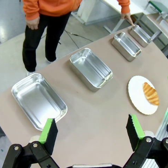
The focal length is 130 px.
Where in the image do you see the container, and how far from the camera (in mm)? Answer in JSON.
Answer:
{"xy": [142, 34], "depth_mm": 894}

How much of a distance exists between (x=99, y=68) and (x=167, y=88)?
55.3 cm

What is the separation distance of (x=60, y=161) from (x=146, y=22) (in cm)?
325.2

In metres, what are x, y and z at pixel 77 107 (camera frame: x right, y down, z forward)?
(-0.025, 0.091, 0.492)

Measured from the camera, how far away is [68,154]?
1.311 feet

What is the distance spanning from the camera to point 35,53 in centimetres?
111.9

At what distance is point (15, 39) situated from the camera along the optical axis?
153.5 centimetres

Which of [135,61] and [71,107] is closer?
[71,107]

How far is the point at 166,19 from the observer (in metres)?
1.671

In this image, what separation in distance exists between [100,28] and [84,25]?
30.8 cm

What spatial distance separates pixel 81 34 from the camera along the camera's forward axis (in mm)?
1960

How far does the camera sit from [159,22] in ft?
4.669

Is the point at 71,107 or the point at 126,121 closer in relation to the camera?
the point at 71,107

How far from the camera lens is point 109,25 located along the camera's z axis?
2.324m

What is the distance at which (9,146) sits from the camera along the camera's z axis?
3.148 ft

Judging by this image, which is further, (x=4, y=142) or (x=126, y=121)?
(x=4, y=142)

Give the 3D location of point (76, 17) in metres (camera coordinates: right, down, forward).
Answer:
(-0.132, -1.199, 2.081)

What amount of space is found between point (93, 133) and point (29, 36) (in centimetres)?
84.5
